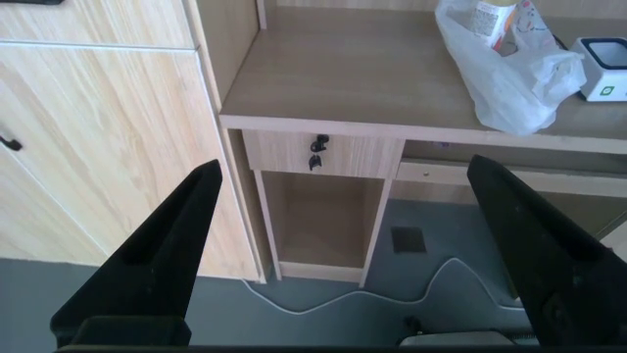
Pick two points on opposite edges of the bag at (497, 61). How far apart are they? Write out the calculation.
Physical size ≈ 15.9 cm
Opposite edges: (462, 77), (553, 37)
Size in pixels = √((553 − 462)² + (77 − 37)²) = 99 px
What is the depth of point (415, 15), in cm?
72.7
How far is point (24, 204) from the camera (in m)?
0.710
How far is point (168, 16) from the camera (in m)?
0.387
